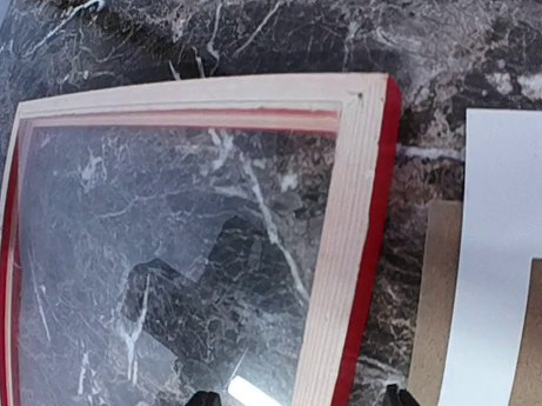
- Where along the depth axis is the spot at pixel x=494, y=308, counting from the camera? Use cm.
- Maybe 11.7 centimetres.
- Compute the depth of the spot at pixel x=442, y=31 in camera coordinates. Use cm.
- Its depth is about 14.2 centimetres.
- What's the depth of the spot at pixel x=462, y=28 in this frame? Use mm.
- It's about 137 millimetres away.
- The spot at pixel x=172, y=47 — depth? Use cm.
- I'd estimate 22.8 centimetres.
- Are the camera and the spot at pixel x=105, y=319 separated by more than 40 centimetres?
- No
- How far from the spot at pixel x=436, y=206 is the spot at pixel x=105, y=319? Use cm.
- They're about 20.8 centimetres apart.
